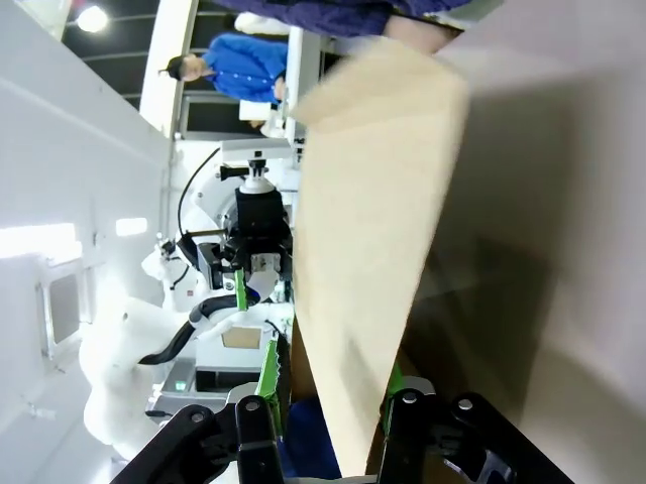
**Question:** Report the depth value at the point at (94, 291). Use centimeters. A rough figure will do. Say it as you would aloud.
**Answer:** Two hundred ninety-eight centimetres

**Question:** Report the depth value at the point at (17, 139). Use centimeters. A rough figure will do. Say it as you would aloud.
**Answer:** One hundred sixty-six centimetres

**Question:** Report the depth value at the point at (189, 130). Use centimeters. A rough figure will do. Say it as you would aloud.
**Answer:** Five hundred fifty-eight centimetres

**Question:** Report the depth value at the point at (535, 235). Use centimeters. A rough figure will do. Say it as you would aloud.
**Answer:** Sixteen centimetres

